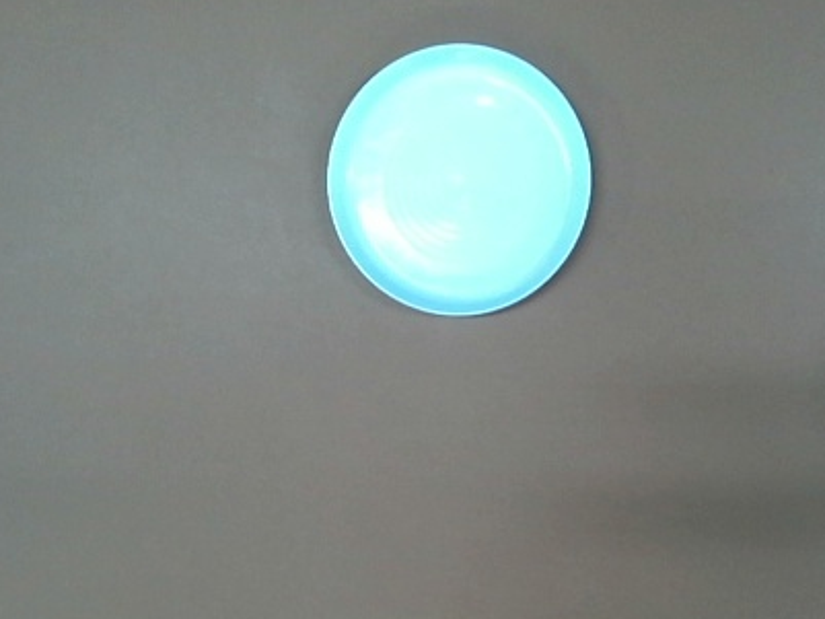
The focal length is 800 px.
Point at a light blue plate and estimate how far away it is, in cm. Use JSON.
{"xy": [461, 163], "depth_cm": 56.6}
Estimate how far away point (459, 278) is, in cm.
57.8
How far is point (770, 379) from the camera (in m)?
0.58
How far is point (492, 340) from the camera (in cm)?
59.0
